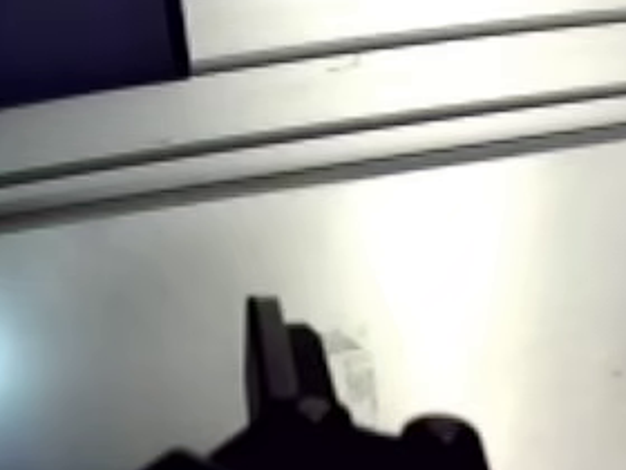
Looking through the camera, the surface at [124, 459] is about 24 inches away.
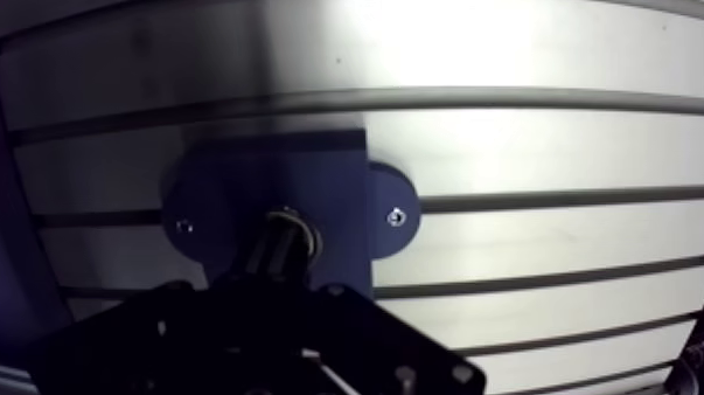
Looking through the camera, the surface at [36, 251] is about 8 inches away.
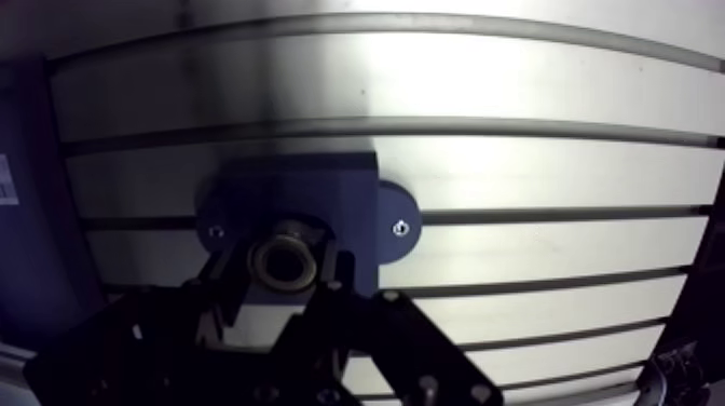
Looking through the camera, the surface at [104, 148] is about 8 inches away.
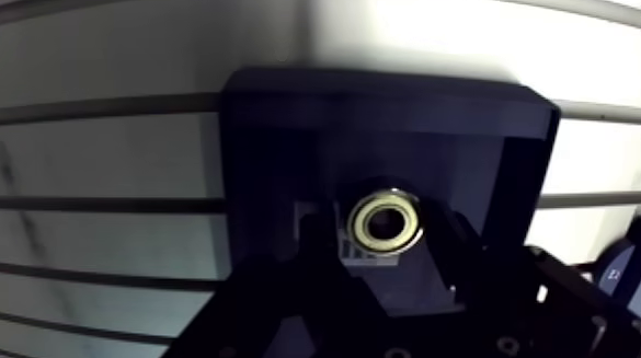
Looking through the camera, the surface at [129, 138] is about 7 inches away.
